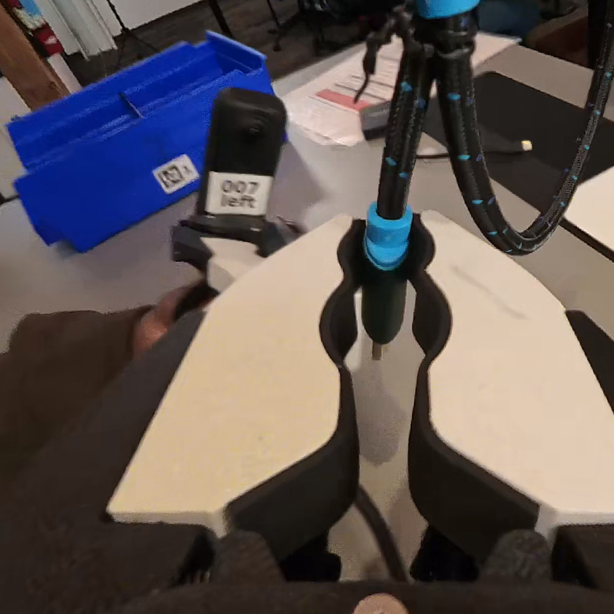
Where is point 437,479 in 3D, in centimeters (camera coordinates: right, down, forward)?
(1.8, 2.2, 7.2)

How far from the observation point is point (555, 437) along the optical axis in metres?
0.070

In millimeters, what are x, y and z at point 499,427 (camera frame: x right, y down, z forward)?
(27, 16, 72)

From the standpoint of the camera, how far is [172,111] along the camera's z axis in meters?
0.568

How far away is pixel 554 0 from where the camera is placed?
3220mm

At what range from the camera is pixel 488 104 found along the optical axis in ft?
1.803

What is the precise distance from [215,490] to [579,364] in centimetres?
5.5

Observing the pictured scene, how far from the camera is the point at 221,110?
1.081 feet

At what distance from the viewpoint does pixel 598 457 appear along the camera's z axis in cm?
6.7

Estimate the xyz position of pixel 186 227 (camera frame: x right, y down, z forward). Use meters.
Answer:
(-0.067, -0.051, 0.334)

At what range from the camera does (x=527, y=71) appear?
1.866 feet

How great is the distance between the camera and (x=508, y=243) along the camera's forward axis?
0.116 metres

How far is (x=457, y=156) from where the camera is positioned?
0.093 meters
